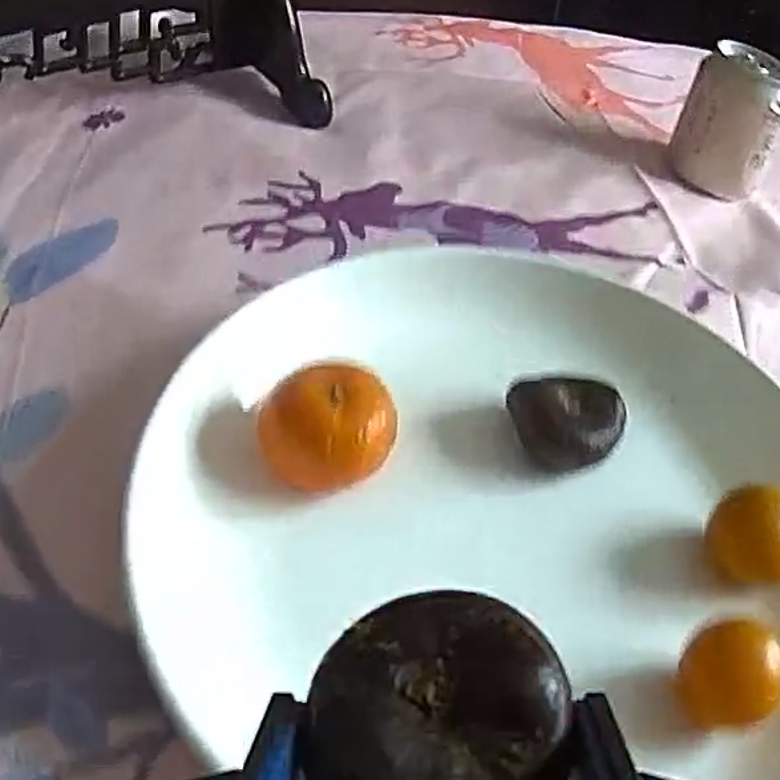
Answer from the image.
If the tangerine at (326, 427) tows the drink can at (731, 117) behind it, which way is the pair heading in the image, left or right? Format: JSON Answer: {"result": "left"}
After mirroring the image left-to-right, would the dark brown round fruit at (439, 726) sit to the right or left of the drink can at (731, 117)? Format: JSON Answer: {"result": "right"}
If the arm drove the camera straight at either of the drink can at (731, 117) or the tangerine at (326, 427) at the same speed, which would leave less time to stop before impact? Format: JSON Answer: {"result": "the tangerine"}
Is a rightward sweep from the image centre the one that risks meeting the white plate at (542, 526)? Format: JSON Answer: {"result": "yes"}
